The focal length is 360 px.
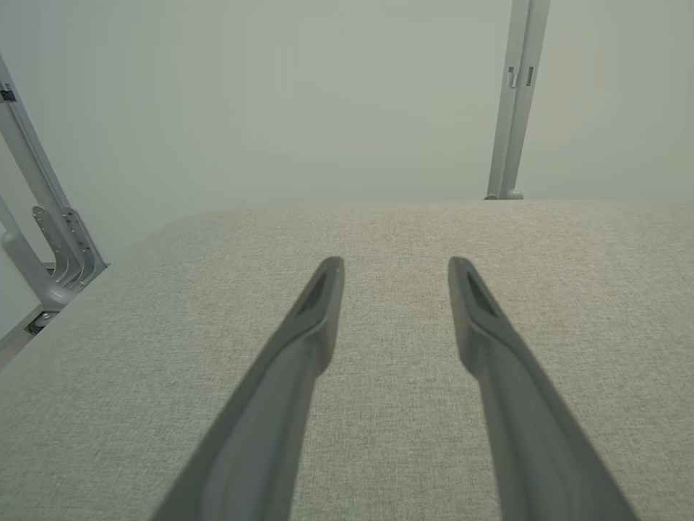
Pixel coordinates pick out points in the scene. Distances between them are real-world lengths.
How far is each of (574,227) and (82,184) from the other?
3.180ft

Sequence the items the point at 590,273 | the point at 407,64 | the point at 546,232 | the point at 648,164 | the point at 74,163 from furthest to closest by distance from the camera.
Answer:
the point at 74,163 → the point at 648,164 → the point at 407,64 → the point at 546,232 → the point at 590,273

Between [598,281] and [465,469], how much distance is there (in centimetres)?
21.3

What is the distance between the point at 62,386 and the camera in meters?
0.274

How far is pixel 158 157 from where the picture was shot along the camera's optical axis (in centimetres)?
78.2

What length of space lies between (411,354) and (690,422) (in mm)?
179

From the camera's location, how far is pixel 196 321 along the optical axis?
1.024ft

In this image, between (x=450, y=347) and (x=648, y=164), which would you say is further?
(x=648, y=164)

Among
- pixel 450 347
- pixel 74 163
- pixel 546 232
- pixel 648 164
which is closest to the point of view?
pixel 450 347

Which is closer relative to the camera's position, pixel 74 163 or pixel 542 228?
pixel 542 228

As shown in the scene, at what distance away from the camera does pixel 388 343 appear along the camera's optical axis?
0.265 metres

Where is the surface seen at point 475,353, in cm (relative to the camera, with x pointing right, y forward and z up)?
(3.1, 8.4, -2.3)

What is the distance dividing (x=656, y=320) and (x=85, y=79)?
95.4cm

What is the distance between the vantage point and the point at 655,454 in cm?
18.3

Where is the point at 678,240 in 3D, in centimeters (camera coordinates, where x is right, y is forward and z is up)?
(35.8, 33.8, 2.1)

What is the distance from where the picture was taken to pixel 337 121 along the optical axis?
711 millimetres

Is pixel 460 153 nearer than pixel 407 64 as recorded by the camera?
No

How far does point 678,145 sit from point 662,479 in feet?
2.718

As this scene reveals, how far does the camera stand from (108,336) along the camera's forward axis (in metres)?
0.314

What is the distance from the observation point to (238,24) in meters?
0.630

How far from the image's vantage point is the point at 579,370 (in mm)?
228

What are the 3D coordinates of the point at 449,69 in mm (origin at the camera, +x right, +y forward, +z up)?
(193, 638, 362)

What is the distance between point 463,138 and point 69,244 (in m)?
0.952
